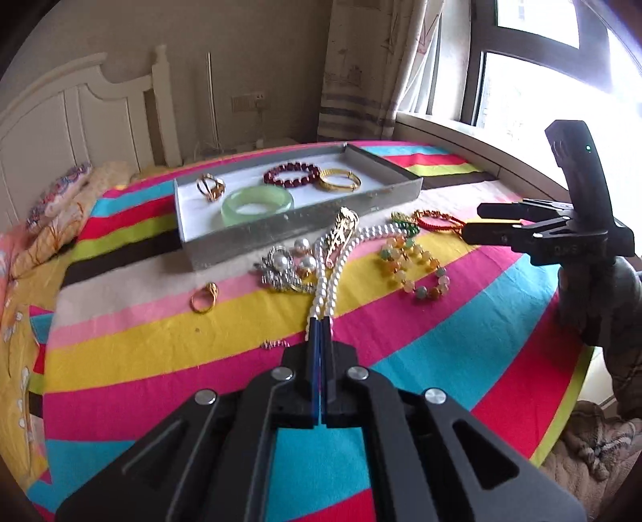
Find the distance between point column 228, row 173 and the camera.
0.325 metres.
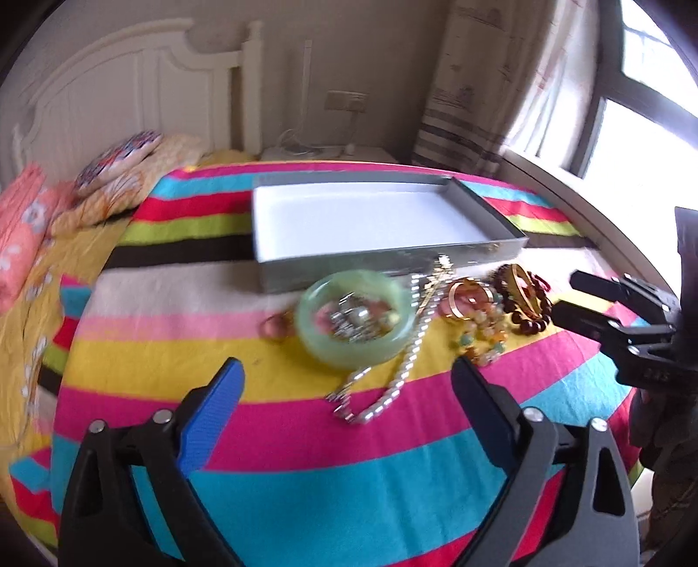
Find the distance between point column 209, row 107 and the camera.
0.763 metres.
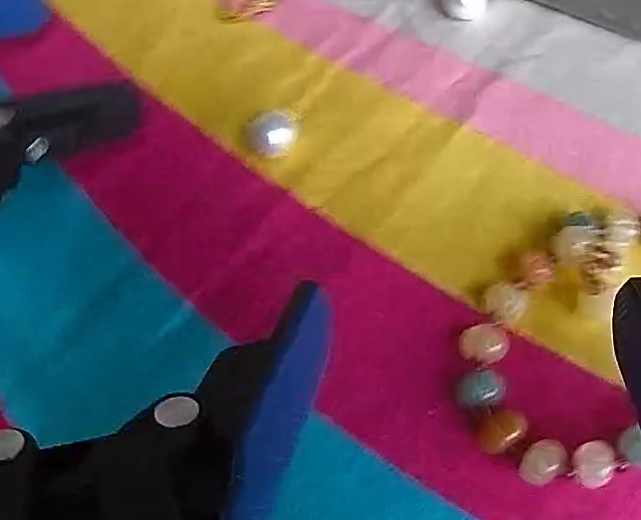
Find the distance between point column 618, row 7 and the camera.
0.165 metres.
